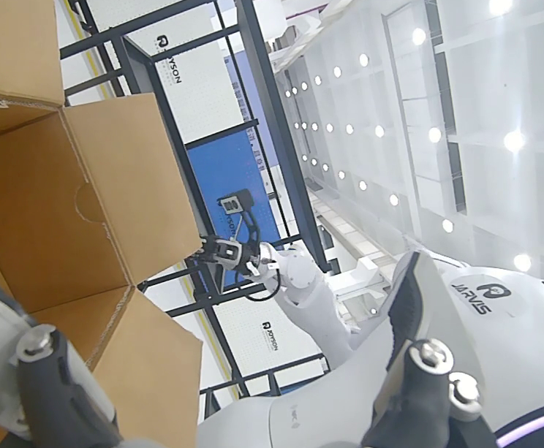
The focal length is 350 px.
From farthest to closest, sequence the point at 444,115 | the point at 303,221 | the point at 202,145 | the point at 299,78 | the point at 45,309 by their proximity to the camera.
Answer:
the point at 299,78 → the point at 444,115 → the point at 202,145 → the point at 303,221 → the point at 45,309

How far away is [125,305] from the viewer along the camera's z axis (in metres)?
0.385

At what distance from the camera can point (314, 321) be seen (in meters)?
0.711

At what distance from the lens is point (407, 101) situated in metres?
6.132

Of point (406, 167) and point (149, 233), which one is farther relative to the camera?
point (406, 167)

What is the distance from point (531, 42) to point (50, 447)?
5616mm

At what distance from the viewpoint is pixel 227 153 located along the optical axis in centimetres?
301.9

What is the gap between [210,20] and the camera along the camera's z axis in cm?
274.5

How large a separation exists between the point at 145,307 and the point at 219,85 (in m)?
2.732

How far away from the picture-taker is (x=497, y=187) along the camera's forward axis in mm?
5163

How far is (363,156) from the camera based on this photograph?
728.0 centimetres

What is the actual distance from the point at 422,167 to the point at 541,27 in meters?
2.577

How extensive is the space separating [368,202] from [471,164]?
2.317 meters

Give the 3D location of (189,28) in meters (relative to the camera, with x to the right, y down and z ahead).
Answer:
(-0.647, -1.530, 2.727)

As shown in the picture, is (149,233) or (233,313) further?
(233,313)

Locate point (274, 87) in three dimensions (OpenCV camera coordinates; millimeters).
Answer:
(6, -354, 925)

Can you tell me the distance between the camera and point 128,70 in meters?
0.868

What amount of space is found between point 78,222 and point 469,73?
19.297 feet

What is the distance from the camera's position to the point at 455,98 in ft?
17.503

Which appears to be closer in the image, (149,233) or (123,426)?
(123,426)

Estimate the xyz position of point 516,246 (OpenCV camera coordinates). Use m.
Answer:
(3.467, 0.322, 5.119)

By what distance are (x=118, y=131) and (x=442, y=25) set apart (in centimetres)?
595.7

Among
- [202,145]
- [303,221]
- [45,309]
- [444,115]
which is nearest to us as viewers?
[45,309]
